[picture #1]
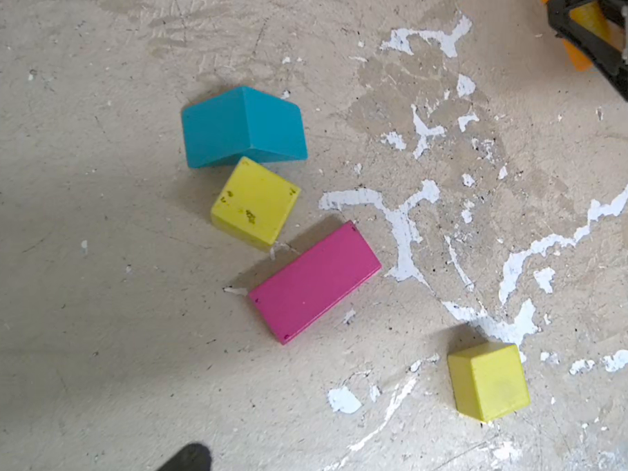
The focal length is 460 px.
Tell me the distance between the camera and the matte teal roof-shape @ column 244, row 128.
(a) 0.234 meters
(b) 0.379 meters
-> (a)
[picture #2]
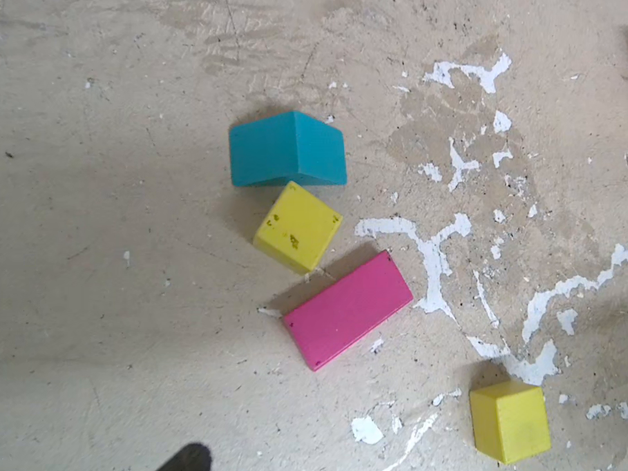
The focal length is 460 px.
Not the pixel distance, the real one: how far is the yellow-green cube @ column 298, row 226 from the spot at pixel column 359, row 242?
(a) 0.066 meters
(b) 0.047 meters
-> (b)
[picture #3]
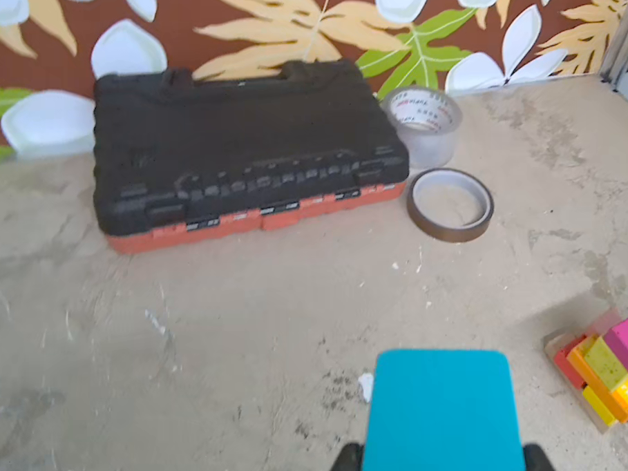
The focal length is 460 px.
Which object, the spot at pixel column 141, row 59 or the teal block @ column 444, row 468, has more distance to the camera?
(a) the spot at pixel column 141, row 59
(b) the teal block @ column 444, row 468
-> (a)
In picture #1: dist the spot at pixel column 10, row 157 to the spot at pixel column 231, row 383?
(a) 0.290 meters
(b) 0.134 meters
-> (b)
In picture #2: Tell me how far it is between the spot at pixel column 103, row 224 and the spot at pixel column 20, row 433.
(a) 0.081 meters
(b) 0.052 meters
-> (a)
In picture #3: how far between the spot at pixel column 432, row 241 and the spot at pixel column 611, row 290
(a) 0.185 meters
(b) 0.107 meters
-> (a)
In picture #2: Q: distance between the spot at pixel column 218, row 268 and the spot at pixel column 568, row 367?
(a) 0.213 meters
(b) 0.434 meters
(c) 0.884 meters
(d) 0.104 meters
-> (a)
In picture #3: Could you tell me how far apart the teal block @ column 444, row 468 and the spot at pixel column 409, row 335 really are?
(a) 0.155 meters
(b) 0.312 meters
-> (b)
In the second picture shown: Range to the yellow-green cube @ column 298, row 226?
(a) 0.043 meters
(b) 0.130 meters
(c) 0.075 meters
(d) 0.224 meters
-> (d)
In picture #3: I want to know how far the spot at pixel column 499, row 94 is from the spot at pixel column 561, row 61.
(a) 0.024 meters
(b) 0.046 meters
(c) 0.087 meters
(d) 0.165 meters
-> (d)
